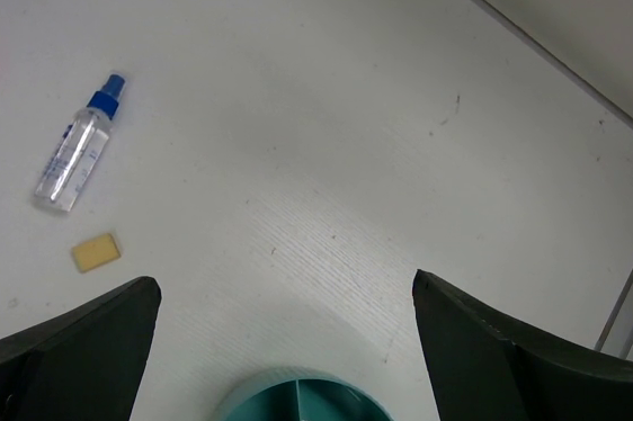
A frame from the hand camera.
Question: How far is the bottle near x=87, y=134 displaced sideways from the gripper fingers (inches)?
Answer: 7 in to the left, approximately.

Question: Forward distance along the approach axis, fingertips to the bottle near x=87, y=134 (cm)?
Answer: That'd be 22 cm.

